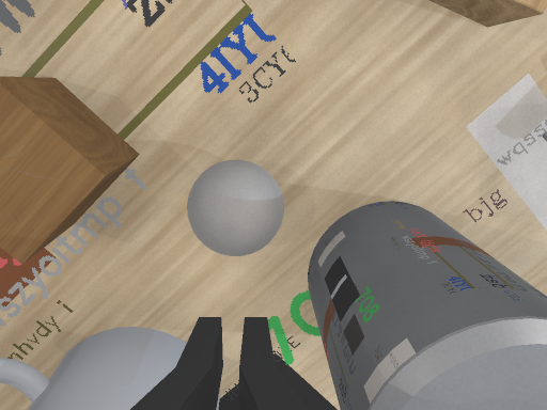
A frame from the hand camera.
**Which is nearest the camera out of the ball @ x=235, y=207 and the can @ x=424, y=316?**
Looks like the can.

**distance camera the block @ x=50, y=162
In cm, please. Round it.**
That's 14 centimetres.

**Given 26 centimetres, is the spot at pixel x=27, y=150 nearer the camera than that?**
yes

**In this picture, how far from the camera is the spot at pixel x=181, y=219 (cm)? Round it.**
Depth: 20 centimetres.

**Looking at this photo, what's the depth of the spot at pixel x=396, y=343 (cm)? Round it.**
11 centimetres or so.

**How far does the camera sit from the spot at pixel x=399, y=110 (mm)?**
Depth: 189 millimetres.

